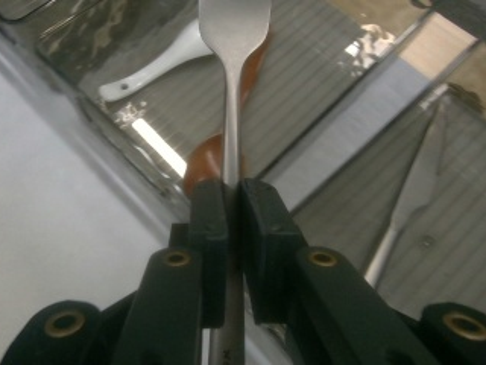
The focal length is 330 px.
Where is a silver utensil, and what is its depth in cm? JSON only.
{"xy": [415, 195], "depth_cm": 24.4}
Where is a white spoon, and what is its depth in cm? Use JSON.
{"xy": [187, 49], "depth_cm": 27.1}
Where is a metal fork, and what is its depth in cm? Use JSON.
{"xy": [234, 19], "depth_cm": 12.8}
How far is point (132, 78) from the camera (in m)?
0.270
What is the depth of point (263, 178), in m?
0.250
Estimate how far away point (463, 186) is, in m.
0.248
